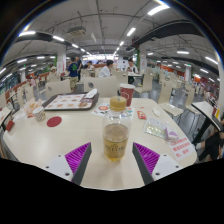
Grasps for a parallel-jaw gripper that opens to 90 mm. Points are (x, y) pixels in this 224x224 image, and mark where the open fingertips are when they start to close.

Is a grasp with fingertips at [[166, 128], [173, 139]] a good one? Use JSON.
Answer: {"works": false, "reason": "finger_hits_object"}

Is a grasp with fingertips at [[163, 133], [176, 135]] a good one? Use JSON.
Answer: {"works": true}

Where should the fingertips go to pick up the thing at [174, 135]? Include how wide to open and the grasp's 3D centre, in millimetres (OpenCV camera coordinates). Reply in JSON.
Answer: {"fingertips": [[162, 132], [179, 140]], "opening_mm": 90, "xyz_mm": [245, 104, 292]}

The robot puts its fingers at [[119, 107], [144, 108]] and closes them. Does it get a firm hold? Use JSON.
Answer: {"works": false, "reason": "slips"}

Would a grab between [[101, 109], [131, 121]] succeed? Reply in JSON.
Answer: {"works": true}

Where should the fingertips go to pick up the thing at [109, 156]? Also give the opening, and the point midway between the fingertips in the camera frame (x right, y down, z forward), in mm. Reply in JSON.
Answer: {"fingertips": [[101, 115], [132, 117]], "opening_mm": 58, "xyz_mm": [7, 8, 161]}

